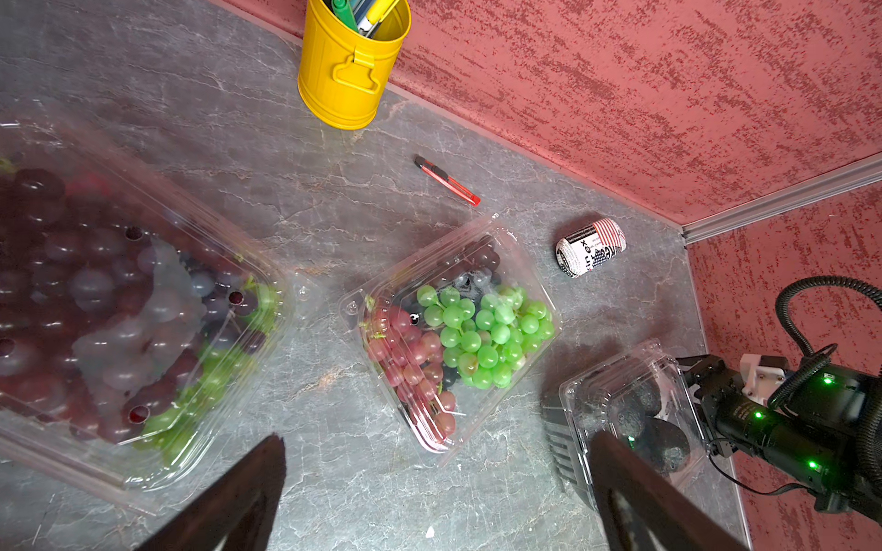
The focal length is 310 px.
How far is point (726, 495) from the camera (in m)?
0.526
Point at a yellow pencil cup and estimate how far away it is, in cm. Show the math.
Location: (347, 62)
Opposite edges: (302, 55), (392, 67)
Apparent size = √((392 - 302)² + (67 - 55)²) = 91 px
Actual size ≈ 9.0 cm
Distance from the camera = focal length · actual size / apparent size = 310 · 9.0 / 91 = 30.7 cm
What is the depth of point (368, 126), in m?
0.380
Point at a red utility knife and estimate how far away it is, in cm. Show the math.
Location: (430, 169)
Opposite edges: (414, 157), (479, 203)
Apparent size = √((479 - 414)² + (203 - 157)²) = 80 px
Actual size ≈ 10.3 cm
Distance from the camera = focal length · actual size / apparent size = 310 · 10.3 / 80 = 39.9 cm
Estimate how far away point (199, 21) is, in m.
0.318
